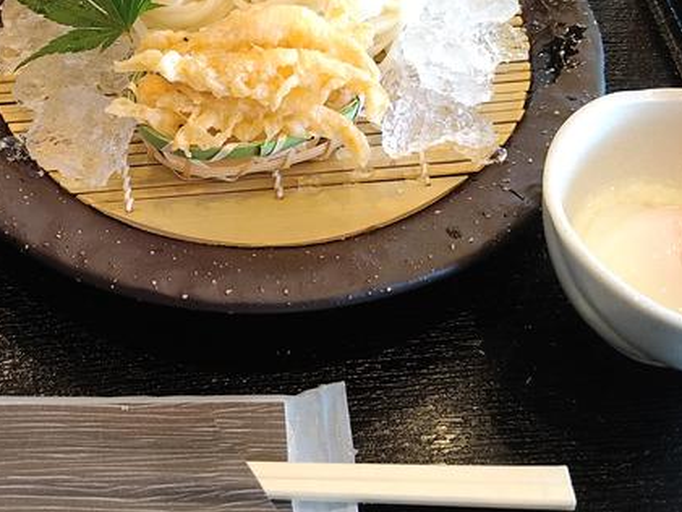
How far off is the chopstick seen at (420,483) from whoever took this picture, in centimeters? 43.5 cm
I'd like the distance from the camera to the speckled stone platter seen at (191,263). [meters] 0.472 m
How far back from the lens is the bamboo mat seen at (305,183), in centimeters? 50.7 cm
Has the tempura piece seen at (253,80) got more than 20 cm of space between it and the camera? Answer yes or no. yes
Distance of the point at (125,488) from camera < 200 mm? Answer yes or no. no
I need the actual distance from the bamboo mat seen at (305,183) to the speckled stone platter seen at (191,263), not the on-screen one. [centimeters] 6.2 cm
